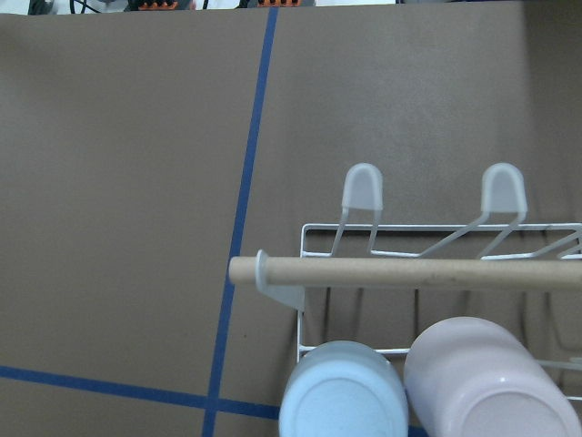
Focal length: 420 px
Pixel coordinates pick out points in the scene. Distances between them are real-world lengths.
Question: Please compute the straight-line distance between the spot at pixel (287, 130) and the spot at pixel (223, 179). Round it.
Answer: Measured point to point, the spot at pixel (287, 130) and the spot at pixel (223, 179) are 8 centimetres apart.

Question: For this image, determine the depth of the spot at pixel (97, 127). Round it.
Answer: The distance from the camera to the spot at pixel (97, 127) is 45 centimetres.

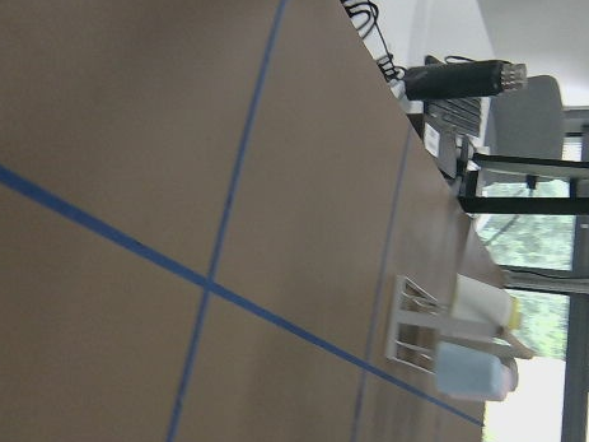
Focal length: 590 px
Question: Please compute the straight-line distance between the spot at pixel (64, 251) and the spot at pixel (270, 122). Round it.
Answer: Measured point to point, the spot at pixel (64, 251) and the spot at pixel (270, 122) are 29 centimetres apart.

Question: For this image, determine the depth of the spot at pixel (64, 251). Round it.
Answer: The distance from the camera to the spot at pixel (64, 251) is 39 centimetres.

